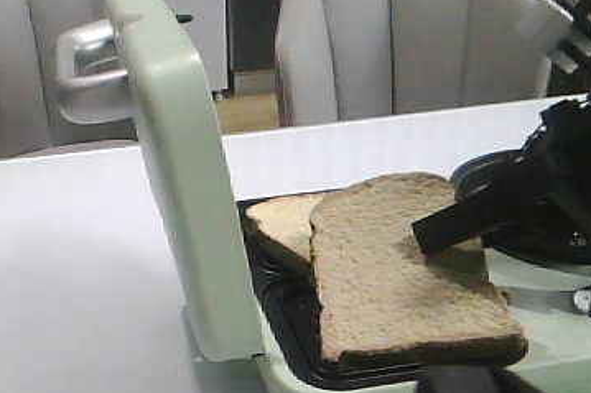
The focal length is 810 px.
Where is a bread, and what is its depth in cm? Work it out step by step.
Pixel: (395, 306)
Edge pixels: (316, 280), (484, 261)
Size in the image = √((484 - 316)² + (280 - 261)²) = 169 px
True size ≈ 10.1 cm
Distance from the camera = focal length · true size / size in the image = 810 · 10.1 / 169 = 48.4 cm
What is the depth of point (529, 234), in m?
0.53
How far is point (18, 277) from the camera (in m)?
0.68
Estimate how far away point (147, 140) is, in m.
0.37
